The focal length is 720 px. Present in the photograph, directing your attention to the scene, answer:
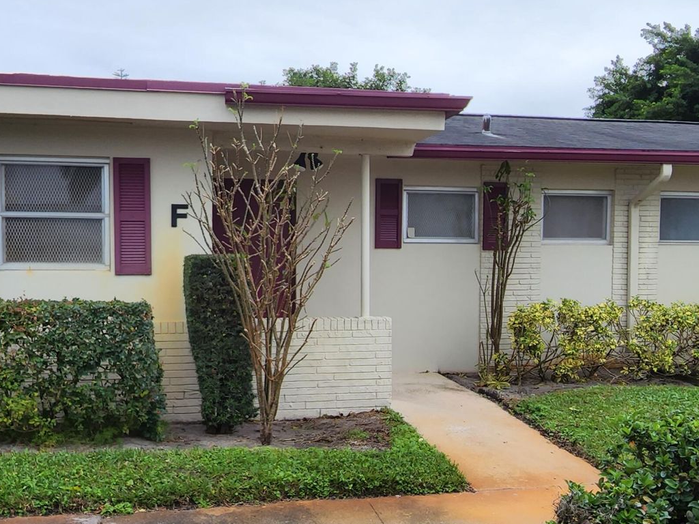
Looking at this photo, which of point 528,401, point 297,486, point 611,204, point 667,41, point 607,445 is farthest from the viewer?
point 667,41

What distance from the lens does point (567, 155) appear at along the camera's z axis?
340 inches

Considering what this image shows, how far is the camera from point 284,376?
256 inches

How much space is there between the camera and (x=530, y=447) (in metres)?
5.93

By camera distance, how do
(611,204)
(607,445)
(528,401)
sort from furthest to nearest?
1. (611,204)
2. (528,401)
3. (607,445)

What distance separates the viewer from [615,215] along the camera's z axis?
938cm

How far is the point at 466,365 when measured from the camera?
908 centimetres

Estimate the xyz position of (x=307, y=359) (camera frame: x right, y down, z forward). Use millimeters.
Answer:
(-397, 924, 6744)

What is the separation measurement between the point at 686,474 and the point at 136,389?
4.03m

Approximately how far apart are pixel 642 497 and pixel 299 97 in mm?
4400

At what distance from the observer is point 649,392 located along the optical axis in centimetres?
758

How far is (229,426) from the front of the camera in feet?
20.1

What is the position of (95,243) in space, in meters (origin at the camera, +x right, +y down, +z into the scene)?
(-2.34, -0.16, 6.64)

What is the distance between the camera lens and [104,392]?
5634mm

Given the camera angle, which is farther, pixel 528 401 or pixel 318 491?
pixel 528 401

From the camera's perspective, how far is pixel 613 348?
8.46 meters

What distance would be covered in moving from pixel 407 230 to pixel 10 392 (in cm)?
496

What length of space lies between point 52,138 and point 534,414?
16.8ft

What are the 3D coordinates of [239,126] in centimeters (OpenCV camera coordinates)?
(-96, -118, 633)

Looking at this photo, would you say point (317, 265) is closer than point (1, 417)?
No

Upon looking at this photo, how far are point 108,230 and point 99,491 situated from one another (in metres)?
2.85

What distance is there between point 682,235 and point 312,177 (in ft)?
17.1

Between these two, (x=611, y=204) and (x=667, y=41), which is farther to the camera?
(x=667, y=41)
